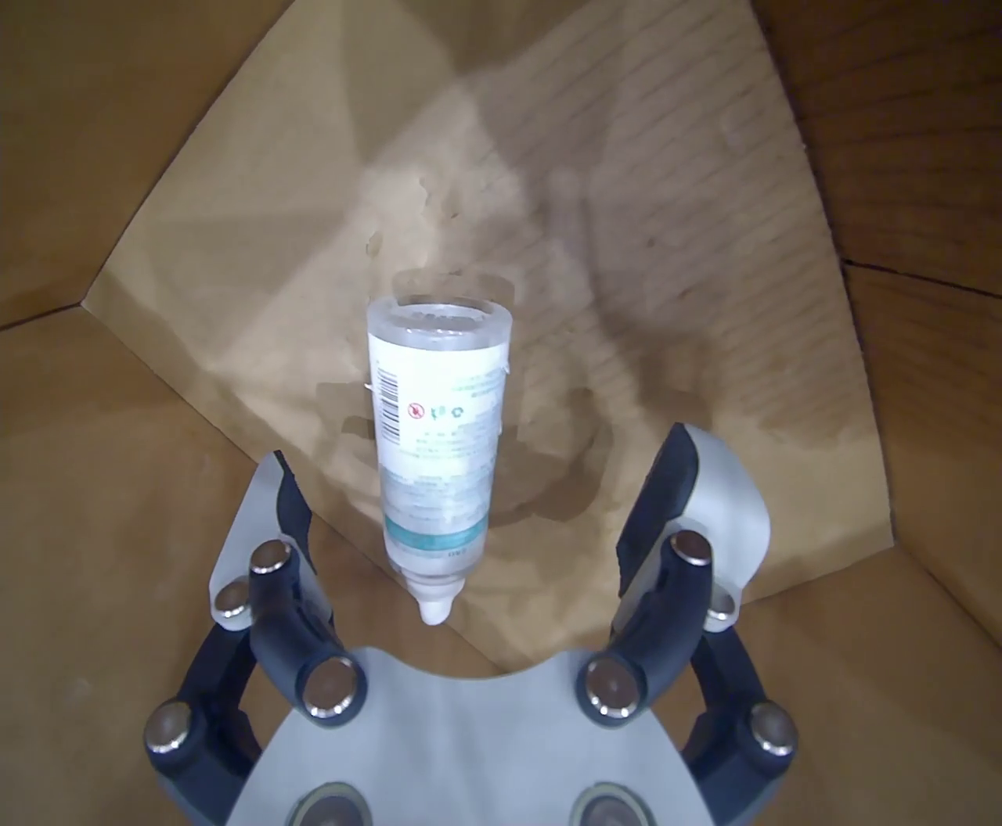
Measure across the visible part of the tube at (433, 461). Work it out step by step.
True size ≈ 3.6 cm
Edges: (378, 459), (495, 464)
Size in the image = sqrt((495 - 378)^2 + (464 - 459)^2) = 117 px
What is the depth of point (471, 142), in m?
0.10
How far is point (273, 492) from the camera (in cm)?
9.6
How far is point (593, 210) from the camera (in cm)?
10.5
